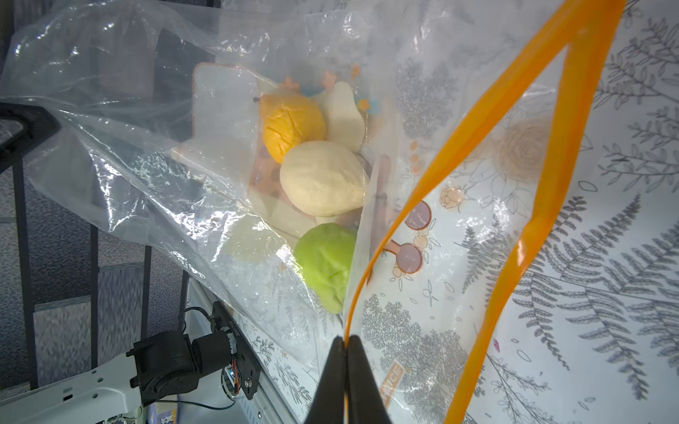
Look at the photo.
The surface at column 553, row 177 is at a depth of 15.1 cm.
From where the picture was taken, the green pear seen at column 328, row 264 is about 20.0 cm away.
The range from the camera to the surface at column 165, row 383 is 35.6 cm.
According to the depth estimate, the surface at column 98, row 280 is 53.9 cm from the camera.
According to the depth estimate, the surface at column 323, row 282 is 20.0 cm from the camera.
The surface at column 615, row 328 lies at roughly 13.4 cm from the camera.
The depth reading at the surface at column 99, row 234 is 51.6 cm.
